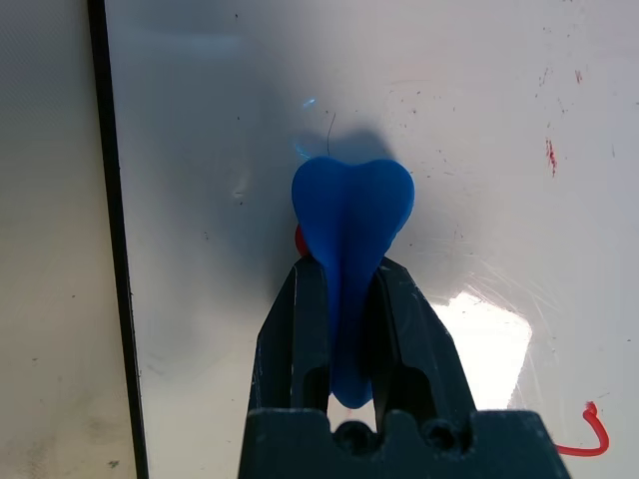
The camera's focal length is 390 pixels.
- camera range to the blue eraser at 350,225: 11 cm.
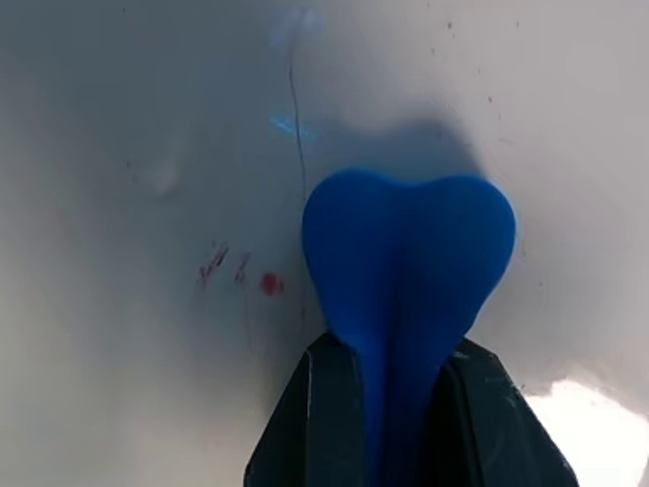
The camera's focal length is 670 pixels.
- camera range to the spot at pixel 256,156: 13 cm.
